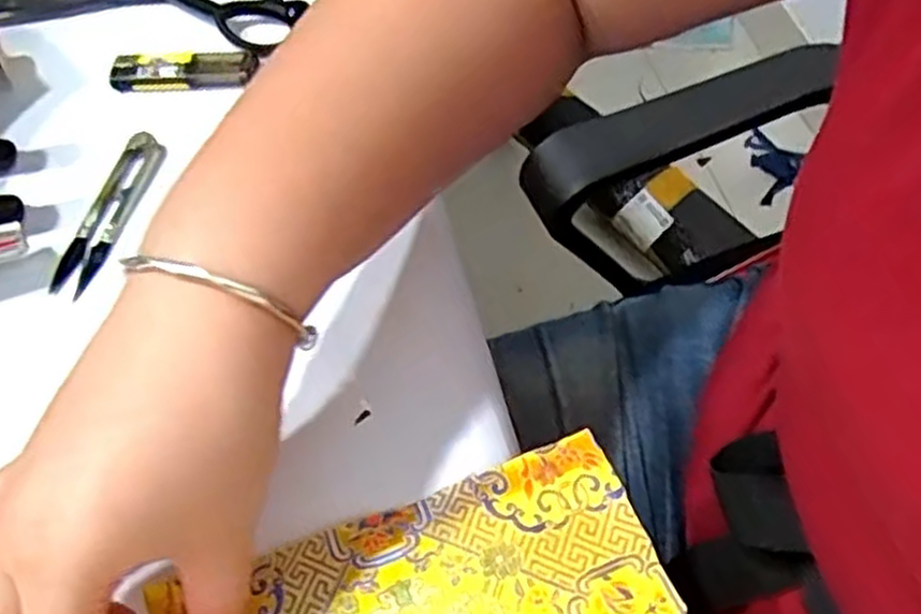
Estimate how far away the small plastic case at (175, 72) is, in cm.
46.2
